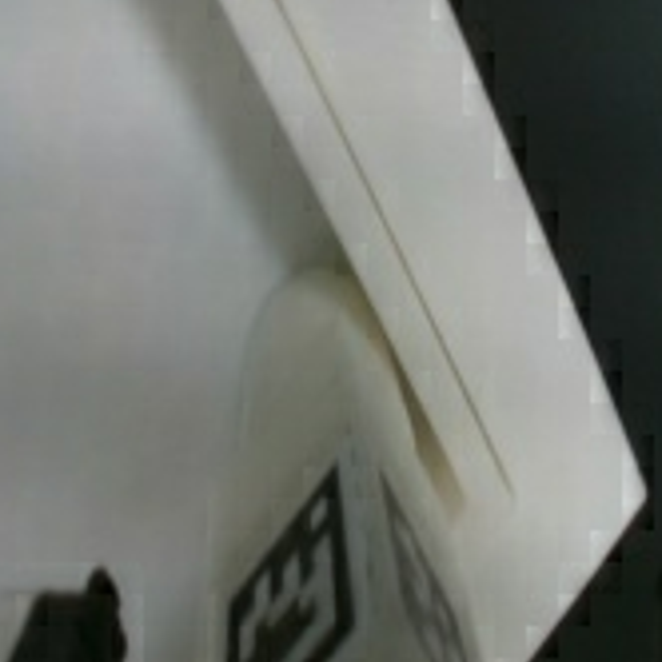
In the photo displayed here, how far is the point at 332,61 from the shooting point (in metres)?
0.102

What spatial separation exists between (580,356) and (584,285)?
0.034 meters

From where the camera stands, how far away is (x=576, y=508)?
0.410 ft

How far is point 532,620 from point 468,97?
0.209 feet

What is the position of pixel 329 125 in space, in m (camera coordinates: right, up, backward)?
(0.000, 0.019, -0.105)

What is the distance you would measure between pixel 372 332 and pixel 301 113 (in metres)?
0.026

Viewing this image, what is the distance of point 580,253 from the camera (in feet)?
0.476

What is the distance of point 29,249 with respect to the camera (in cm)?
13.2

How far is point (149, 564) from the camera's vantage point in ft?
0.495

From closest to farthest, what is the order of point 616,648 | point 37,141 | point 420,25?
point 420,25, point 37,141, point 616,648

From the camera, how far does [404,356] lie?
0.115 m

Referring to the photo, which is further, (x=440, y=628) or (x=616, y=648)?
(x=616, y=648)

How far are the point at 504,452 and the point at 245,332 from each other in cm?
5.7

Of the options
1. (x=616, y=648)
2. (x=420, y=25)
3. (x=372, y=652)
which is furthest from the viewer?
(x=616, y=648)

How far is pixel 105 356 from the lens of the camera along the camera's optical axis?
5.45 inches

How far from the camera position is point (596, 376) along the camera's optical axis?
119mm

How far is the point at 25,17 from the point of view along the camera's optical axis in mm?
121

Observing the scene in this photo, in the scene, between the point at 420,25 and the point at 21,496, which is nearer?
the point at 420,25

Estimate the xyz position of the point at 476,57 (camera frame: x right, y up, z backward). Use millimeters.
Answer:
(31, 33, -133)

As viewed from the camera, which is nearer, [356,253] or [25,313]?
[356,253]

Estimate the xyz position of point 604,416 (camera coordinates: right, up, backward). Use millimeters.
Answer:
(53, -9, -121)

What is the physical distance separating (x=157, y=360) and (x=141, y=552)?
0.028m
